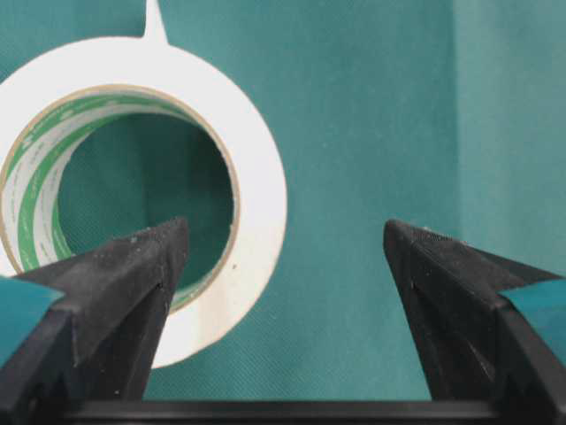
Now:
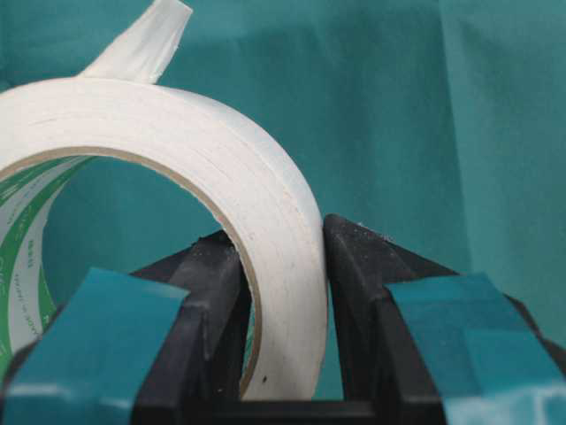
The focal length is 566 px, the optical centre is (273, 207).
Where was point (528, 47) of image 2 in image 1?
out of view
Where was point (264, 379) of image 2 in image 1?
moved
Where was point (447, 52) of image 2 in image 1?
out of view
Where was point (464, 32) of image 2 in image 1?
out of view
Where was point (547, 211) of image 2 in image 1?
out of view
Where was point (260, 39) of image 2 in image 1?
out of view
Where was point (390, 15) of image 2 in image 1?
out of view
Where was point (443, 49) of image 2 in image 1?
out of view
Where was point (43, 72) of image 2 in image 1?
out of view
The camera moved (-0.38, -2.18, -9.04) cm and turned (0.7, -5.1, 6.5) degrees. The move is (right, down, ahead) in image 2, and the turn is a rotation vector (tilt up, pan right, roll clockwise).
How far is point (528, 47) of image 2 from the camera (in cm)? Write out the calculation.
In image 1: out of view, so can't triangulate
Depth ≈ 31.6 cm
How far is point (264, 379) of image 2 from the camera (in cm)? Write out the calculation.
In image 1: it moved, so can't triangulate
Depth ≈ 11.9 cm
